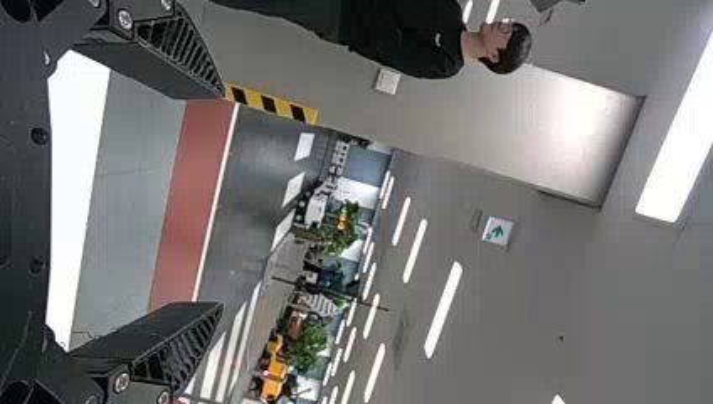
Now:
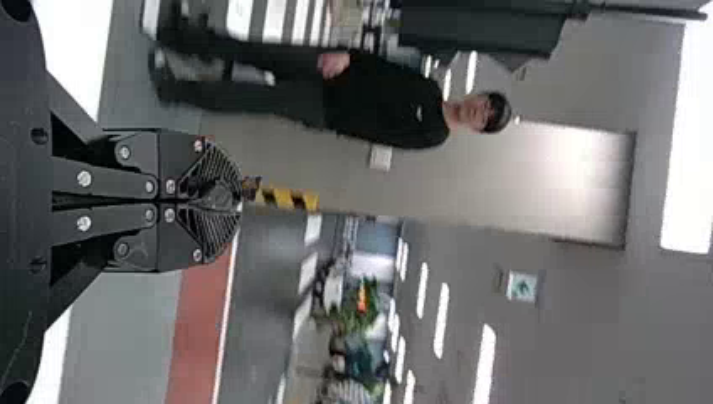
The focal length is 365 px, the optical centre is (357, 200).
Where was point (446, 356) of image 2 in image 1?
[413, 284]
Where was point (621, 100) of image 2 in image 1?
[640, 60]
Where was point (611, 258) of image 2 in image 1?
[587, 216]
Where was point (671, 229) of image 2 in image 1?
[649, 196]
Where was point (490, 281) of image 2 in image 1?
[468, 220]
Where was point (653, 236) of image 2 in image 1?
[632, 200]
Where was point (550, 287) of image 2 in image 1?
[523, 234]
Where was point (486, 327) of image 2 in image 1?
[456, 263]
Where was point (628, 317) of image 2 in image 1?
[587, 269]
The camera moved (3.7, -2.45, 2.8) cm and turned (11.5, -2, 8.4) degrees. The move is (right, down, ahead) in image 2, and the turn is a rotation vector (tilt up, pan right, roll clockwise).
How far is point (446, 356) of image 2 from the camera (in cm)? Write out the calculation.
In image 1: (413, 284)
Lens distortion: small
Without the rotation = (413, 284) rotated by (-11.5, 2, -8.4) degrees = (449, 356)
Shift in x = 449 - 446 = 3 px, too small to triangulate
Depth by eye ~ 560.8 cm
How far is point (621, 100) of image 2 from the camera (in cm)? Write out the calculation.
In image 1: (640, 60)
Lens distortion: small
Without the rotation = (640, 60) rotated by (-11.5, 2, -8.4) degrees = (624, 98)
Shift in x = 624 - 621 = 3 px, too small to triangulate
Depth by eye ~ 237.8 cm
